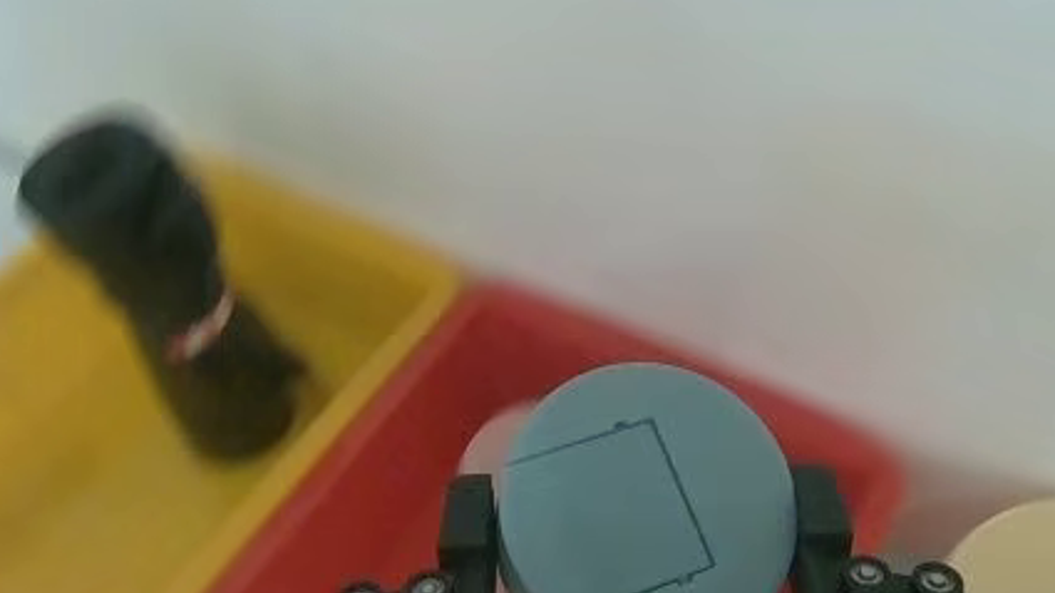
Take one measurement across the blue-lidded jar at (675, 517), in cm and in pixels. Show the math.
Physical size ≈ 5.0 cm
Opposite edges: (501, 534), (795, 507)
Size in pixels = √((795 - 501)² + (534 - 507)²) = 295 px
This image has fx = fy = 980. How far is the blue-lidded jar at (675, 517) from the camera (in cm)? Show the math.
Depth = focal length × physical size / size in pixels = 980 × 5.0 / 295 = 16.6 cm
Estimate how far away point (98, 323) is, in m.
0.440
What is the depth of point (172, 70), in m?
0.405
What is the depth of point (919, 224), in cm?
26.7
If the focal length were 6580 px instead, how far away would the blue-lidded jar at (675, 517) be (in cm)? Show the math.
Depth = focal length × physical size / size in pixels = 6580 × 5.0 / 295 = 111.5 cm
